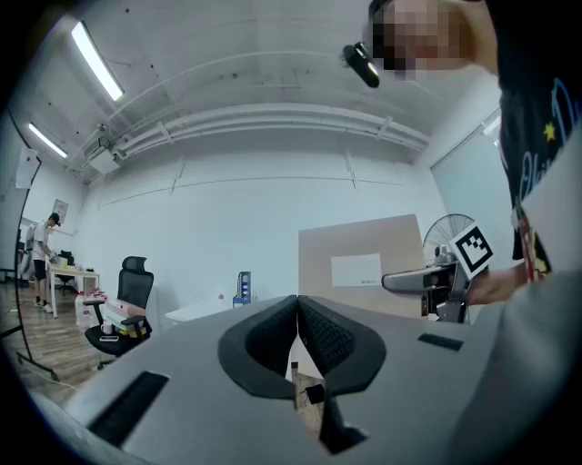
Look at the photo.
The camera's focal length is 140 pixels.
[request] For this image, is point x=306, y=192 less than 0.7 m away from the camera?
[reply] No.
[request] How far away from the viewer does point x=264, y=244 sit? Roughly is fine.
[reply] About 1.4 m.
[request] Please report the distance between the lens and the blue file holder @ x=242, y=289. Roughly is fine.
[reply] About 1.1 m.
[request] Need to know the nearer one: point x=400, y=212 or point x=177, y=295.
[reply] Point x=177, y=295.
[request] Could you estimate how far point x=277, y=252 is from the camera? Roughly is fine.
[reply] About 1.4 m.
